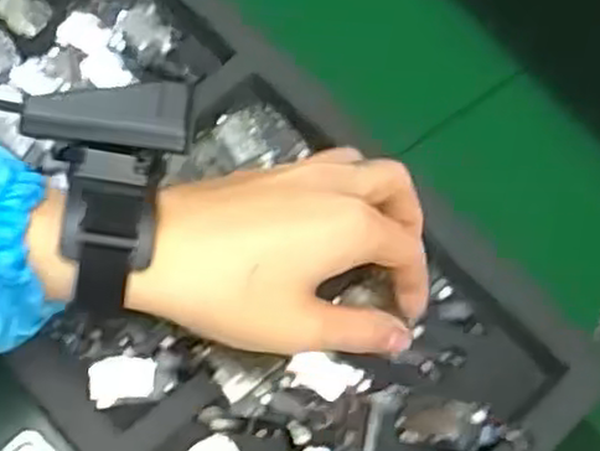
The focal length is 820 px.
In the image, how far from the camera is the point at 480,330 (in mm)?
432

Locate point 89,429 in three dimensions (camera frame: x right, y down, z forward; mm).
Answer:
(-101, 99, 382)

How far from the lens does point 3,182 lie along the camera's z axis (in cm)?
30.0

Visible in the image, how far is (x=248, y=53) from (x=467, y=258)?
0.16 metres

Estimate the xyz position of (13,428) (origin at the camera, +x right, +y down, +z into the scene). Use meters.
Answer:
(-0.139, 0.099, 0.377)

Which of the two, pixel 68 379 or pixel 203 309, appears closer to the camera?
pixel 203 309

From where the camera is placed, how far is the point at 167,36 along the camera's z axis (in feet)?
1.54

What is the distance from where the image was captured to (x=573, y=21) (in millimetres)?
730

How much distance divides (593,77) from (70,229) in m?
0.56

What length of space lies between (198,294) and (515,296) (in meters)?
0.20

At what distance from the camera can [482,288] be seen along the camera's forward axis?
436 millimetres

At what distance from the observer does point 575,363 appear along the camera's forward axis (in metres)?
0.43

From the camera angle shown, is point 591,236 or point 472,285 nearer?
point 472,285

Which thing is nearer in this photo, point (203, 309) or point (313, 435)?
point (203, 309)

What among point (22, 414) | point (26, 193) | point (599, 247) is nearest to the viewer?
point (26, 193)

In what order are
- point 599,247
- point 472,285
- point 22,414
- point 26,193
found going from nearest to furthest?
1. point 26,193
2. point 22,414
3. point 472,285
4. point 599,247

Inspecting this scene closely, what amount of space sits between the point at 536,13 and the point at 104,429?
1.740ft

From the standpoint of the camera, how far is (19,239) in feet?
0.96

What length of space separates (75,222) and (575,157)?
31.1 centimetres

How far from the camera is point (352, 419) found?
0.40m

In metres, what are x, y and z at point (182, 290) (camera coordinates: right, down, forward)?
(-0.044, 0.024, 0.302)

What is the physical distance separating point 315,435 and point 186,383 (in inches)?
2.61

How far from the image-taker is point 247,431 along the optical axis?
391 mm
